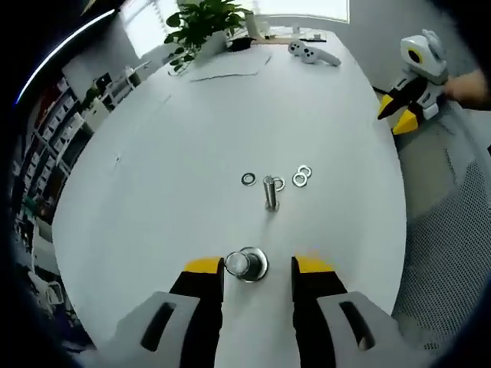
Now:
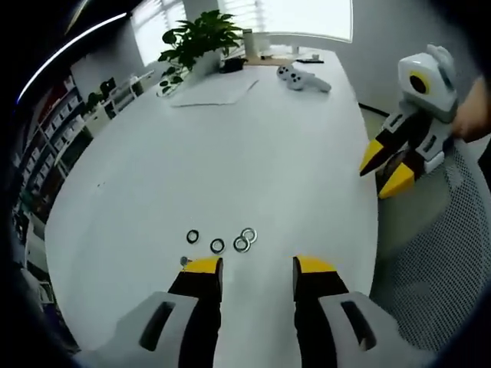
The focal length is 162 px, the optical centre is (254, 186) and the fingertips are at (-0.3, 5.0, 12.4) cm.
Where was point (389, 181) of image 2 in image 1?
[399, 121]
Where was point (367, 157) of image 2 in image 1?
[382, 106]
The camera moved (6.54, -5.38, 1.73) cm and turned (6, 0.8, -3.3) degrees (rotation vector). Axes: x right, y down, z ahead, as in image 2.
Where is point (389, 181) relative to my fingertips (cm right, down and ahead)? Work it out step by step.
Match in image 1: (399, 121)
Lens distortion: too large to triangulate
Depth ≈ 13.1 cm
Right of the camera ≈ 14.7 cm
Down from the camera ≈ -0.6 cm
From the fingertips = (right, down, depth) - fingertips = (14.7, -0.6, 13.1) - (-0.3, 5.0, 12.4) = (15.0, -5.6, 0.7) cm
Would closing now pinch that exact spot? no
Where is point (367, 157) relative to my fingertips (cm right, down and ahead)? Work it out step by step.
Match in image 1: (382, 106)
Lens distortion: too large to triangulate
Depth ≈ 16.0 cm
Right of the camera ≈ 13.8 cm
Down from the camera ≈ -3.6 cm
From the fingertips = (right, down, depth) - fingertips = (13.8, -3.6, 16.0) - (-0.3, 5.0, 12.4) = (14.1, -8.6, 3.6) cm
Would closing now pinch that exact spot? no
